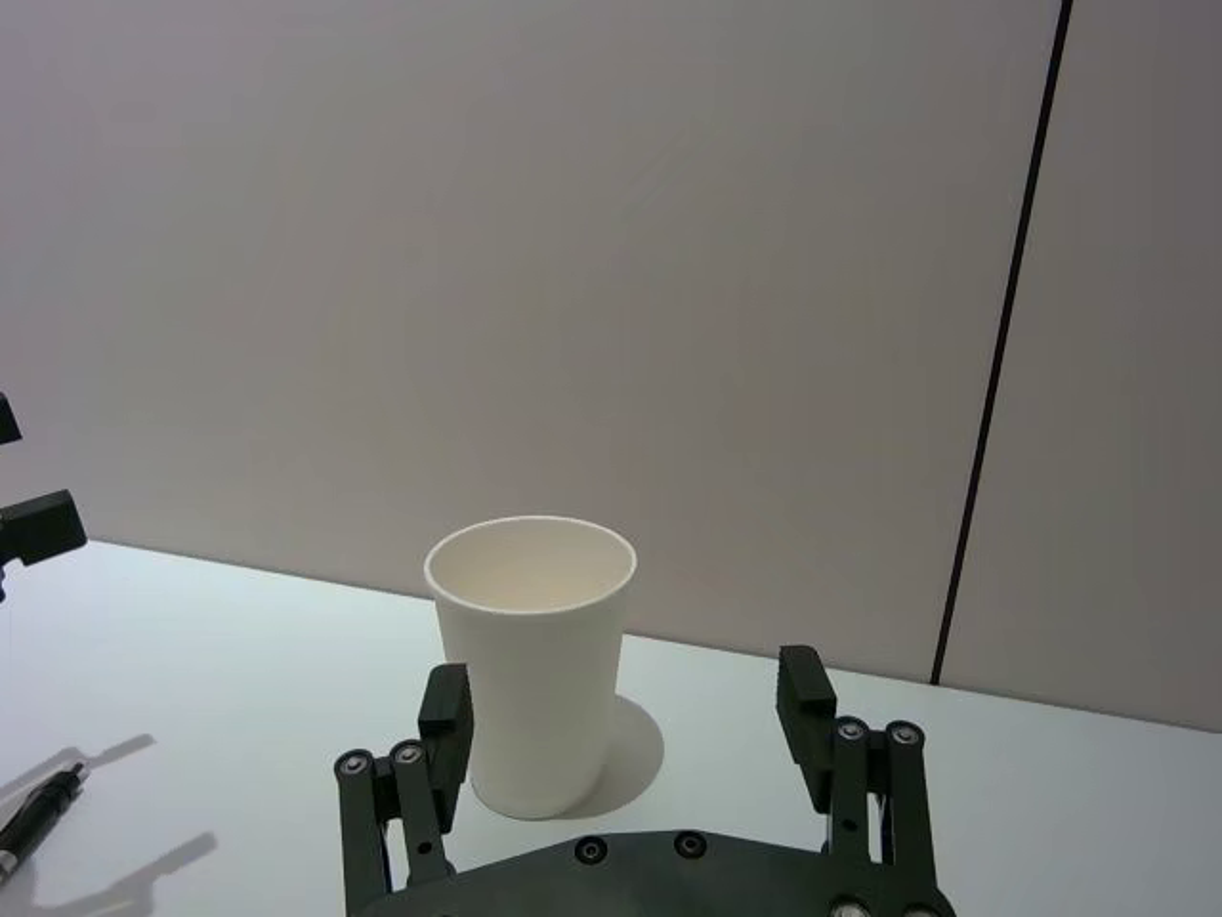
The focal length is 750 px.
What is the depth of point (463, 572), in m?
0.342
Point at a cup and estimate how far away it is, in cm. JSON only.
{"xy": [531, 660], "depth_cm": 29.6}
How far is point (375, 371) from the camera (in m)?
0.455
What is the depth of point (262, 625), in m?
0.473
